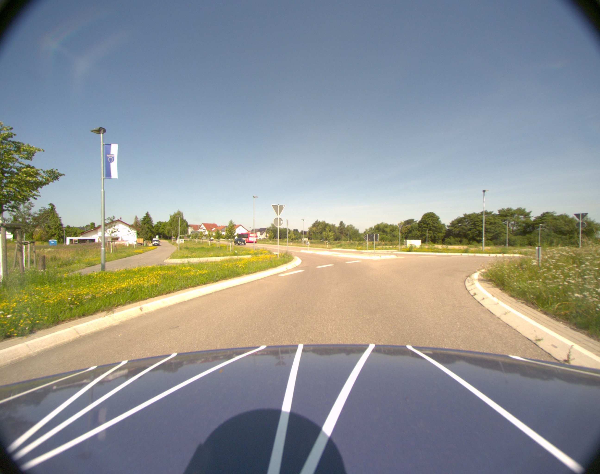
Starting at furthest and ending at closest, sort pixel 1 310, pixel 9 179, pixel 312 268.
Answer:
pixel 312 268
pixel 9 179
pixel 1 310

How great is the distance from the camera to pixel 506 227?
2657 inches

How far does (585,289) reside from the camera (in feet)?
12.7

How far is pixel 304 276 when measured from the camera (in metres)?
9.16

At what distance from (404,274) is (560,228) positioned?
80.8m

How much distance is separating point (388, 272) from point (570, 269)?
5.19 metres

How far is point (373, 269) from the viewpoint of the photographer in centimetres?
1051

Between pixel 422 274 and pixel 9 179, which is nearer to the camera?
pixel 9 179

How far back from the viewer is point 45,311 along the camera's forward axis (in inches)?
157

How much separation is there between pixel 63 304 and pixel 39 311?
36 centimetres

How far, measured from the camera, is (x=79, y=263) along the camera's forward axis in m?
15.2

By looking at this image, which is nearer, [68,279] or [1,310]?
[1,310]

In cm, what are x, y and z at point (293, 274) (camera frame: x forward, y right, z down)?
(960, -36, 161)

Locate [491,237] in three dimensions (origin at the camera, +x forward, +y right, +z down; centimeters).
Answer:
(6929, 6267, -76)

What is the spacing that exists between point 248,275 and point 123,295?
4.06 meters

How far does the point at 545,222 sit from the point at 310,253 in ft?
258

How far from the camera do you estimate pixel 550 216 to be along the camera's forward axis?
206ft

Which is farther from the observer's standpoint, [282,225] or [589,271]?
[282,225]

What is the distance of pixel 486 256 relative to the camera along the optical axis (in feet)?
58.4

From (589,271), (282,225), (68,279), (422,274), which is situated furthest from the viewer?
(282,225)

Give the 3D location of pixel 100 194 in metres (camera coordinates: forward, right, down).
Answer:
(8.92, -8.48, -1.88)

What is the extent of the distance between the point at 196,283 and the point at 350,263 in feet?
31.0

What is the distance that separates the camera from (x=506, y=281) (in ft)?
18.3
